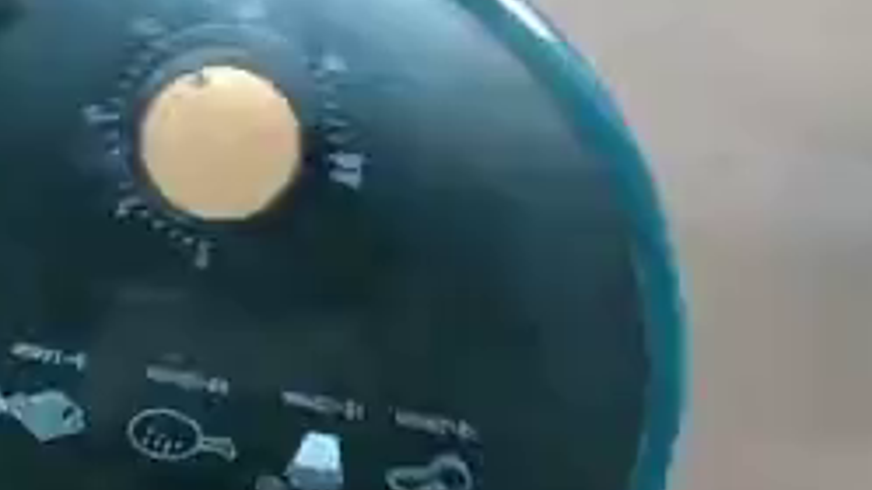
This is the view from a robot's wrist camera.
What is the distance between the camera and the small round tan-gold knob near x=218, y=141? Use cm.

26.0 centimeters.

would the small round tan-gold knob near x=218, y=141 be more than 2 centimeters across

Yes.

